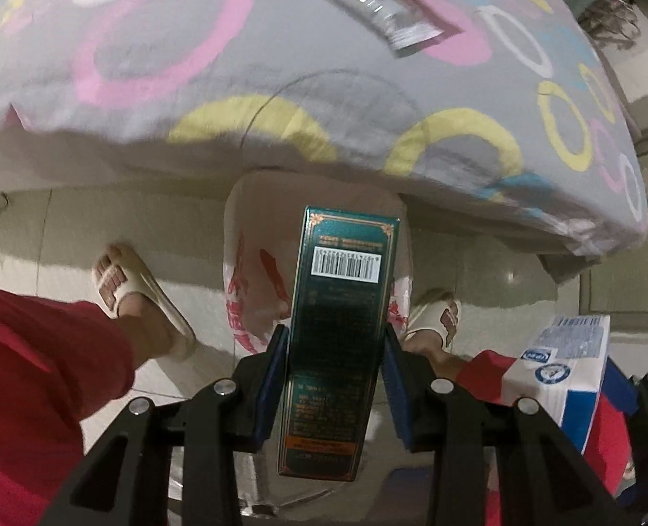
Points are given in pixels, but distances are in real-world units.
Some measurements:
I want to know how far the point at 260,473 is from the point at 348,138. They're about 638 mm apart.
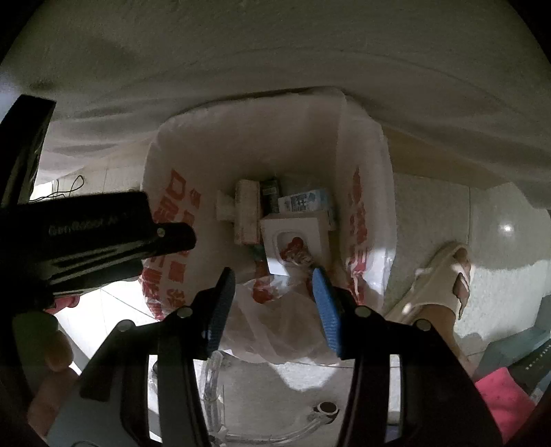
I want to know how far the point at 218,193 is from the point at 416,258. They're about 362 mm apart.
